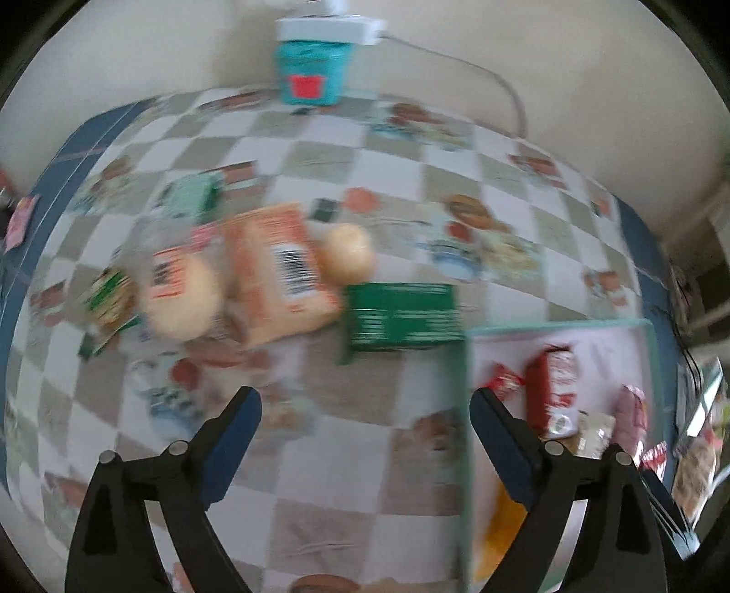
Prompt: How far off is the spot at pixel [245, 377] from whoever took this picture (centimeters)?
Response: 16.7 cm

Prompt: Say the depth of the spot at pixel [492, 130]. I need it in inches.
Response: 11.9 in

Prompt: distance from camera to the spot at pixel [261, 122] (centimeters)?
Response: 25.4 cm

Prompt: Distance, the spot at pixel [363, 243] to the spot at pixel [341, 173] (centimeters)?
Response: 10.6 cm

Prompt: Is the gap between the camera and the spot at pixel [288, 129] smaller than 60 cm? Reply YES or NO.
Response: YES

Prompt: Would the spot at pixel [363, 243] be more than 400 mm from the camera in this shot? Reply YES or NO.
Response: NO

